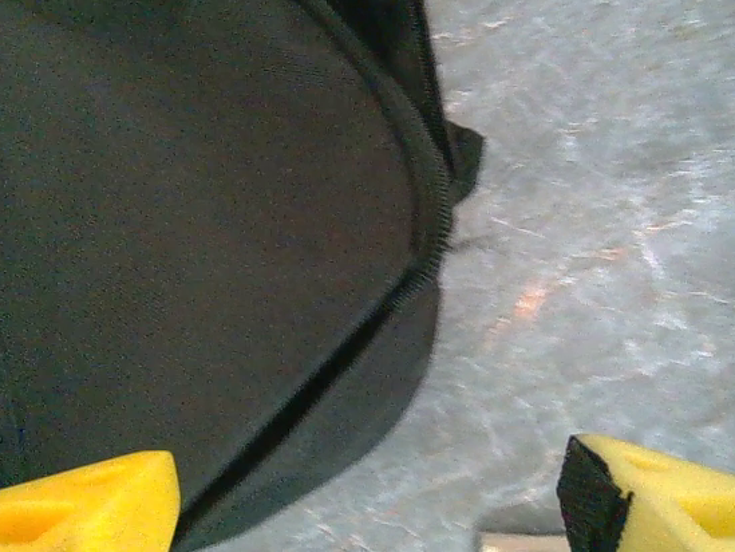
Query: Pixel (676, 152) is how far from the camera, in millimeters?
Result: 253
Query: From where the camera sits, does pixel (617, 347) lie nearer than pixel (36, 531)?
Result: No.
Query: What is the depth value of pixel (584, 89), in millimeters?
Result: 259
Query: What distance is there between pixel (91, 59) and pixel (722, 342), in millimeters?
Result: 301
Query: which is nearer, pixel (722, 342) or pixel (91, 59)
Result: pixel (91, 59)
Query: Estimate the distance from the camera to pixel (121, 257). (Unit: millimeters)
Result: 185
